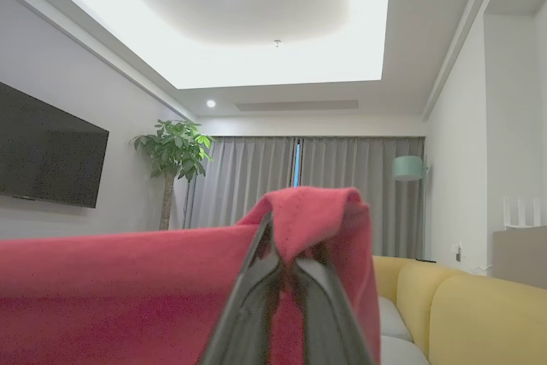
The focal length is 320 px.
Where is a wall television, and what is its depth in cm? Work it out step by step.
Position in the image: (9, 138)
Edge pixels: (5, 195), (28, 95)
Apparent size = sqrt((28 - 5)**2 + (195 - 95)**2) = 103 px
Real size ~ 70.7 cm
Distance = focal length * real size / apparent size = 320 * 70.7 / 103 = 219.7 cm
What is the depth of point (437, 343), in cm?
123.5
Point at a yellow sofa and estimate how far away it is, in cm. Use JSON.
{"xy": [514, 321], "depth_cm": 67.2}
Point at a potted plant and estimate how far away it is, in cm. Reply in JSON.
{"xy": [173, 150], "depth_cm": 332.2}
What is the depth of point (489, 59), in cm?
172.2
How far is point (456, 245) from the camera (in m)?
2.090
